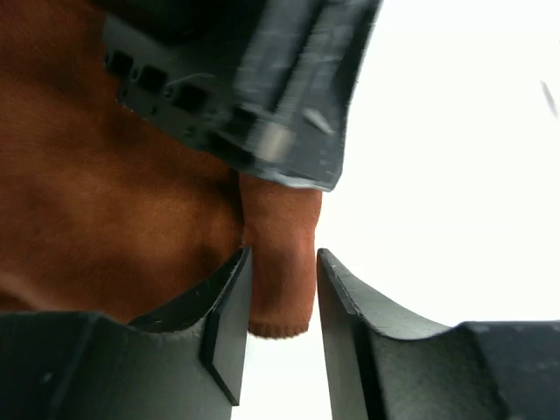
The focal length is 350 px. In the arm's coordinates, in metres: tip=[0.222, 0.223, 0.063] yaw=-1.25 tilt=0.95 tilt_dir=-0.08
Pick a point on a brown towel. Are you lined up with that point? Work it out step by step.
Brown towel: pixel (119, 216)
Where the gripper would land if it went straight down: (272, 253)
Gap right in the picture ≈ -0.063 m
Gap up in the picture ≈ 0.018 m
Picture right, in the arm's axes = (cos(yaw), sin(yaw)) = (cos(-1.25), sin(-1.25)) = (0.315, -0.949)
Picture up, in the arm's axes = (-sin(yaw), cos(yaw)) = (0.949, 0.315)
Move = gap right * picture right + gap up * picture up = -0.063 * (0.315, -0.949) + 0.018 * (0.949, 0.315) = (-0.003, 0.065) m
Target = tip + move = (0.222, 0.223) + (-0.003, 0.065) = (0.219, 0.288) m
Distance to move = sqrt((-0.003)^2 + 0.065^2) = 0.065 m
Lined up (within 0.02 m)? 0.065 >= 0.02, so no
